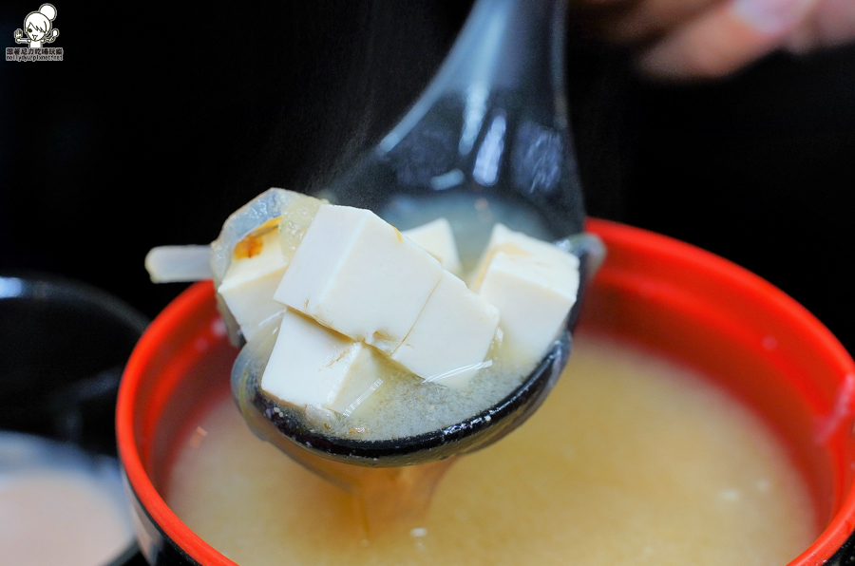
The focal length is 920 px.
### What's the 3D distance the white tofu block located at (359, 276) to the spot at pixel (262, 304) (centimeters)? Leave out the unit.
2.3

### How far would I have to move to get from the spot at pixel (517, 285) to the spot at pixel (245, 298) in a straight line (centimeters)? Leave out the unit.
4.0

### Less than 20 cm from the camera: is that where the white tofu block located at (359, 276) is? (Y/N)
Y

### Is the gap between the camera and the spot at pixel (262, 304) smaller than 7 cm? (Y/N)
N

